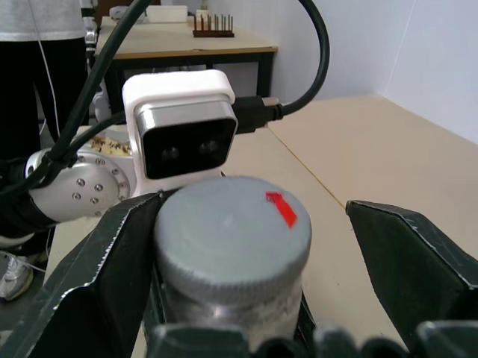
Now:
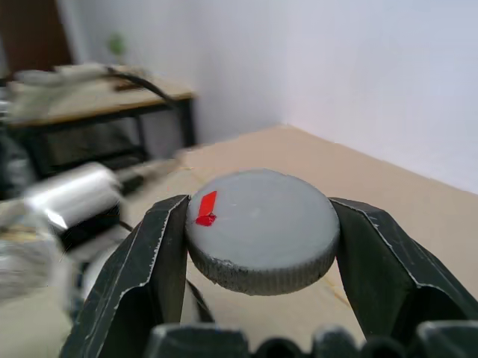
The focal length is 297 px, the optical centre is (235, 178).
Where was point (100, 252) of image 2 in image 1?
hidden
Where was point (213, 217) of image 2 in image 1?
moved
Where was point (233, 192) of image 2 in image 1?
moved
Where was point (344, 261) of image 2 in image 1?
on the gripper
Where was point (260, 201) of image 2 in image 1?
moved
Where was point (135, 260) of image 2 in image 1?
on the gripper
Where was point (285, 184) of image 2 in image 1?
moved
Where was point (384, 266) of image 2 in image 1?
on the gripper
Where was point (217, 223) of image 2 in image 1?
moved
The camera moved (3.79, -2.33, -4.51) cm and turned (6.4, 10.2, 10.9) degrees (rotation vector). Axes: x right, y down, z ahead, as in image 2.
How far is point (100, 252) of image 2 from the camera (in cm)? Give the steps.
Match in image 1: hidden, so can't triangulate
Depth ~ 20.2 cm
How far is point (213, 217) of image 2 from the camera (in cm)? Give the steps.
Match in image 1: it moved, so can't triangulate
Depth ~ 9.1 cm
